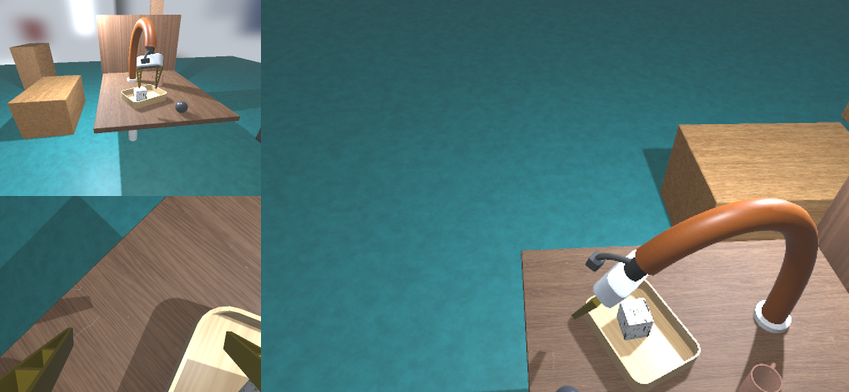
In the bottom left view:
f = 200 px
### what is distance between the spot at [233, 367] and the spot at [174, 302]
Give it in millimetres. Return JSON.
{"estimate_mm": 98}

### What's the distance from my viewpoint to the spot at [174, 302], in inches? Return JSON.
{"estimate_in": 10.1}

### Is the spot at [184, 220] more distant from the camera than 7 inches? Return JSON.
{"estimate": true}

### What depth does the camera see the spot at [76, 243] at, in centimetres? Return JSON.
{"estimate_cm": 107.4}

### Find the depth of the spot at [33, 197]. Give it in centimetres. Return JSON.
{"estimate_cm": 119.5}

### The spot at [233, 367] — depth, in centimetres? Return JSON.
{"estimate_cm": 22.7}

